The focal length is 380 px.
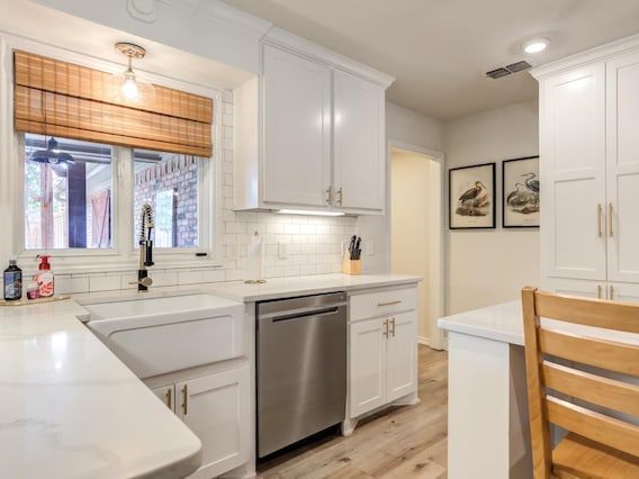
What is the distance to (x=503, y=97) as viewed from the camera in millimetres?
3518

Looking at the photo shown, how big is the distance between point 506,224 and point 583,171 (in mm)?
1095

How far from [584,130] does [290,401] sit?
2.63 meters

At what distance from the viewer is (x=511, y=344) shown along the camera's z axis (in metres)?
1.18

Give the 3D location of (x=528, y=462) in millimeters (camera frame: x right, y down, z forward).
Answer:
(691, 740, 1270)

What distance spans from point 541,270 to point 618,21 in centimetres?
163

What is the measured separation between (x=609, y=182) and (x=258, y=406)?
2619mm

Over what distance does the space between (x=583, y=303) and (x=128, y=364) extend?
63.5 inches

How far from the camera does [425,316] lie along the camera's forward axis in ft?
14.3

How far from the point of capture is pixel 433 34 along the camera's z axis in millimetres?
2431

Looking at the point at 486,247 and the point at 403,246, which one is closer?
the point at 486,247

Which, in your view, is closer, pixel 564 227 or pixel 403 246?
pixel 564 227

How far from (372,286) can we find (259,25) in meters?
1.73

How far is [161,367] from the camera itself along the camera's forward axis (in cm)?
167

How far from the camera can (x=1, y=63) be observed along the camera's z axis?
70.4 inches

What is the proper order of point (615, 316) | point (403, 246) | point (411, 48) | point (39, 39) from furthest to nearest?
point (403, 246) > point (411, 48) > point (39, 39) > point (615, 316)

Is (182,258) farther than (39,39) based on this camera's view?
Yes

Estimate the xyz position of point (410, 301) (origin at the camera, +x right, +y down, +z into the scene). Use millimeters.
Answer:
(664, 458, 2807)

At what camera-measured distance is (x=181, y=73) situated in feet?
7.50

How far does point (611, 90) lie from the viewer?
2541mm

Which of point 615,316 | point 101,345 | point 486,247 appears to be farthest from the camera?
point 486,247

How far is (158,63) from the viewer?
2.15 metres

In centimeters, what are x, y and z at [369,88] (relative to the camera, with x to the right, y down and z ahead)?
(39, -117, 295)
